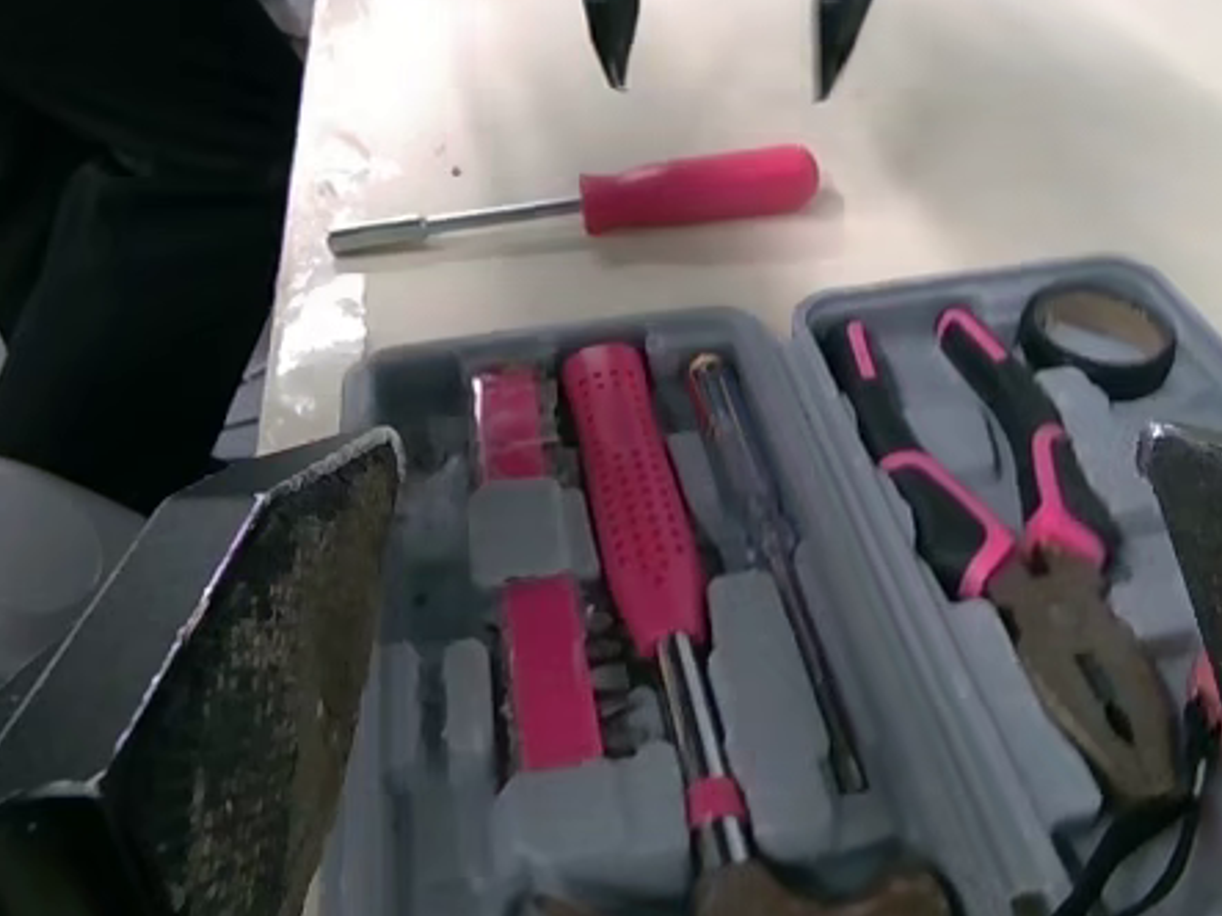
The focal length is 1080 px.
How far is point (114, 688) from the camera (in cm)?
5.9
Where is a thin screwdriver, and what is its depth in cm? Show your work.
Location: (757, 183)
Endpoints: (330, 234), (818, 175)
Apparent span = √((818 - 330)² + (234 - 175)²) = 492 px
Physical span ≈ 17.5 cm
Depth = focal length × physical span / apparent span = 1080 × 17.5 / 492 = 38.4 cm
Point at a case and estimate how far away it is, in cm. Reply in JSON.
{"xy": [442, 840], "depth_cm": 21.1}
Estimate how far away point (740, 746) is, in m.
0.22
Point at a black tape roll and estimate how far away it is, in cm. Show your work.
Location: (1088, 307)
Endpoints: (1027, 308), (1171, 365)
Apparent span = √((1171 - 1027)² + (365 - 308)²) = 155 px
Physical span ≈ 4.2 cm
Depth = focal length × physical span / apparent span = 1080 × 4.2 / 155 = 29.3 cm
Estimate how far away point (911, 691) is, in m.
0.22
